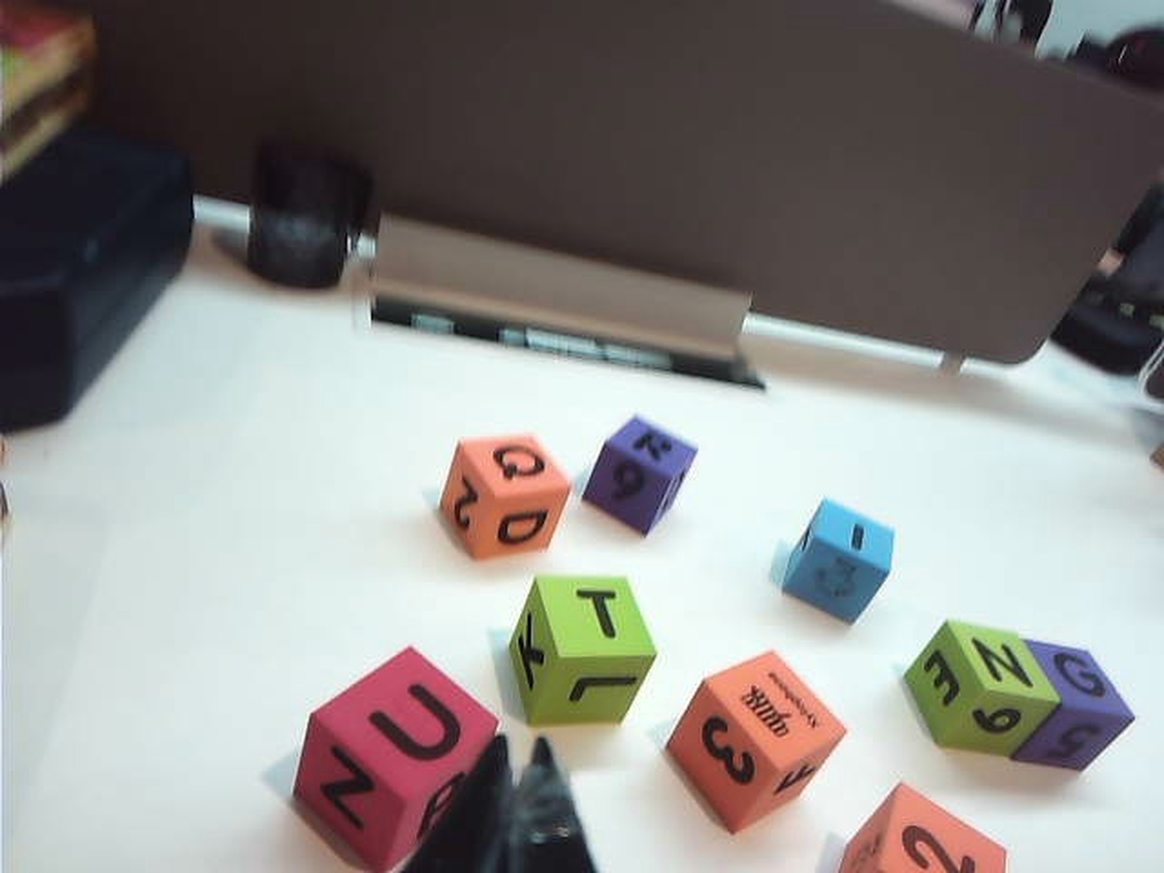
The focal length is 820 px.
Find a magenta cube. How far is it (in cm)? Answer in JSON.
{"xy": [393, 744], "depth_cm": 30.0}
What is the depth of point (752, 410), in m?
0.740
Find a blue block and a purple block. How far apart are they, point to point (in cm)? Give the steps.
Blue block: pixel (839, 564), depth ≈ 51.0 cm
Purple block: pixel (1093, 713), depth ≈ 45.0 cm
Difference across the image ≈ 14.0 cm
Depth difference = 51.0 - 45.0 = 6.0 cm
Distance = √(difference across the image² + depth difference²) = √(14.0² + 6.0²) = 15.2 cm
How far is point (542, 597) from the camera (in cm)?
38.7
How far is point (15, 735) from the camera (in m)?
0.308
